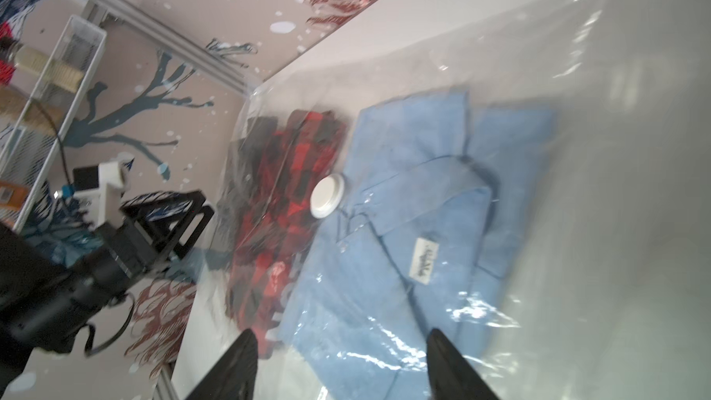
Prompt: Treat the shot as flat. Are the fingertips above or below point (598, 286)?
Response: below

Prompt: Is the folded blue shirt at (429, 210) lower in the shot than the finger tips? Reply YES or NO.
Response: NO

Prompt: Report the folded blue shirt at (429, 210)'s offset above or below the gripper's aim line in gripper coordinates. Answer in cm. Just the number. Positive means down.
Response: 2.6

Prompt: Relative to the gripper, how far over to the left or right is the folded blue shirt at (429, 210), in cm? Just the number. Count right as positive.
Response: 7.9

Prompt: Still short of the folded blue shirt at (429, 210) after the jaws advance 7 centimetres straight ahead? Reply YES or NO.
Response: YES

